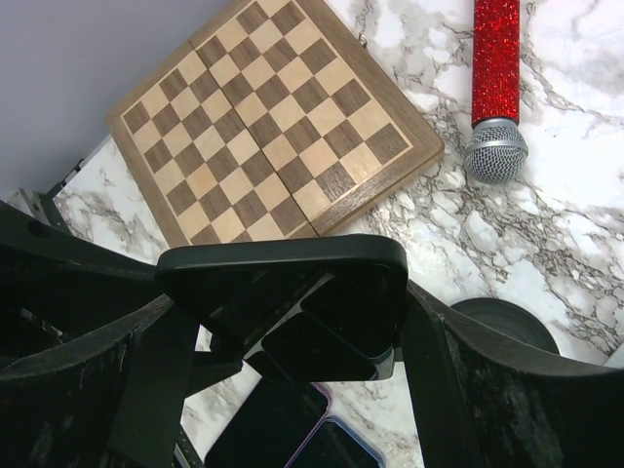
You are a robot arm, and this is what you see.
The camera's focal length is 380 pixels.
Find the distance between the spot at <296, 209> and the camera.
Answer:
37.9 cm
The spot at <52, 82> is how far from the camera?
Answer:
43.4 cm
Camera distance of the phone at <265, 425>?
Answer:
37.6 cm
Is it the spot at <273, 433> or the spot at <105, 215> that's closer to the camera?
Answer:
the spot at <273, 433>
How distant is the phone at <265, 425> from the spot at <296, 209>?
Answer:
21.6 cm
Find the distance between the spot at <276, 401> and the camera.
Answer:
37.6 cm
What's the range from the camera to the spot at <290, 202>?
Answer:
38.2 cm
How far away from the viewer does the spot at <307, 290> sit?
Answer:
11.1 cm
